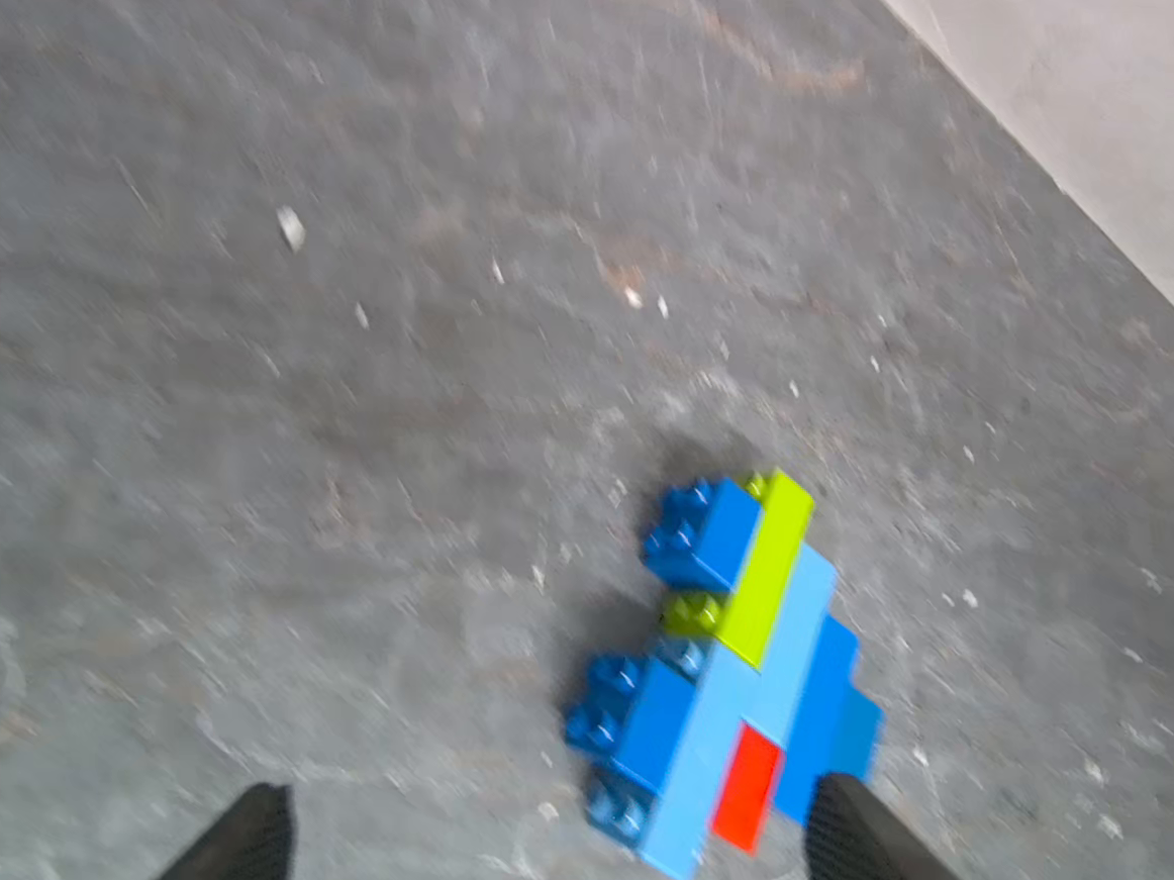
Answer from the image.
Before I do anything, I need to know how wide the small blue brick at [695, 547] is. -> Around 1.2 in, I'd say.
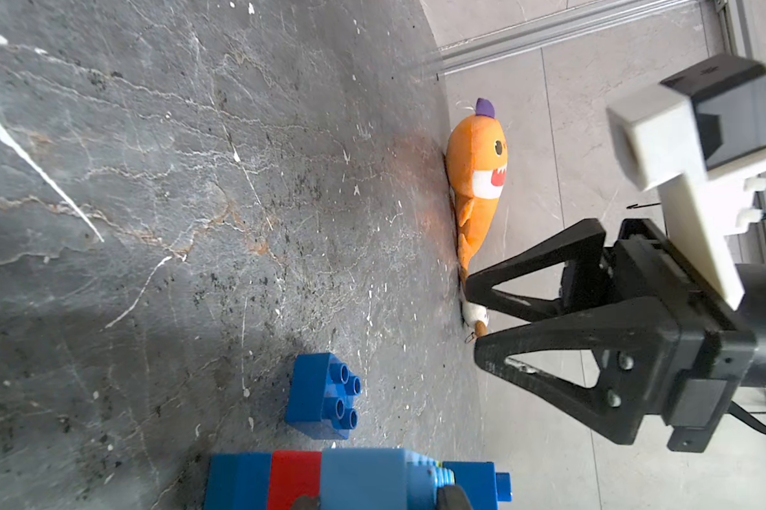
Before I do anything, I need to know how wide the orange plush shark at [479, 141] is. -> Around 3.0 in, I'd say.
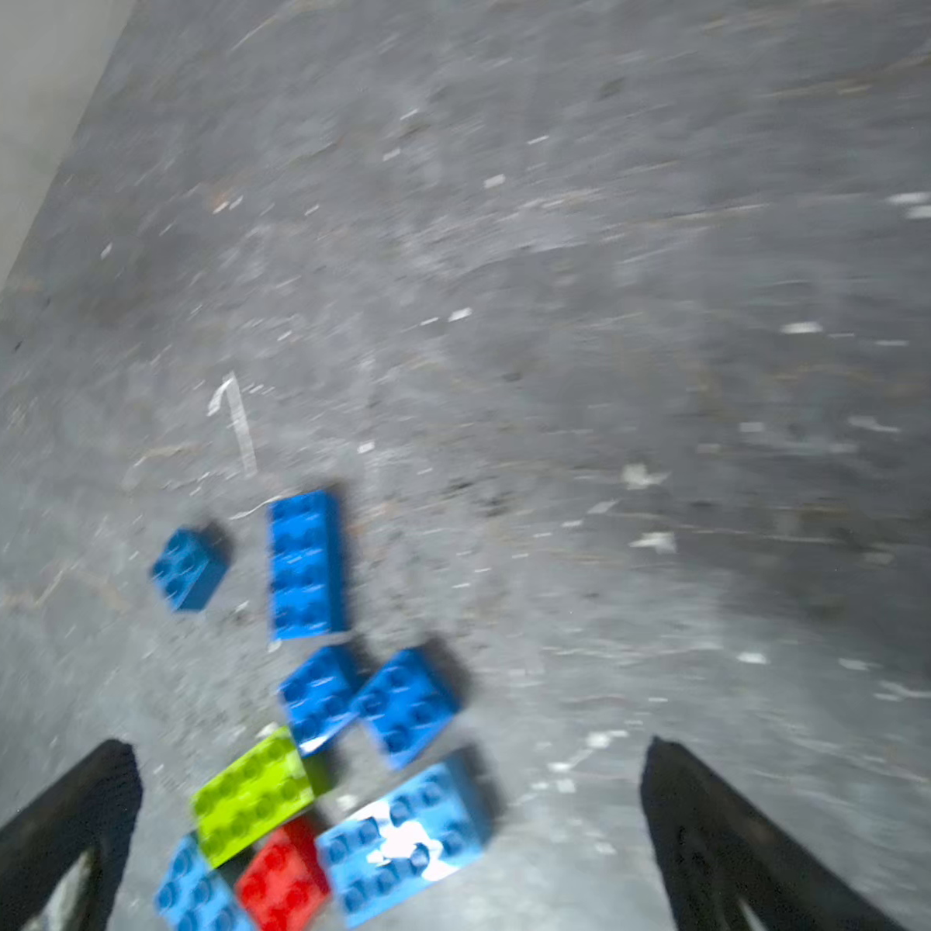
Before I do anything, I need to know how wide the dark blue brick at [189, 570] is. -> Around 1.4 in, I'd say.
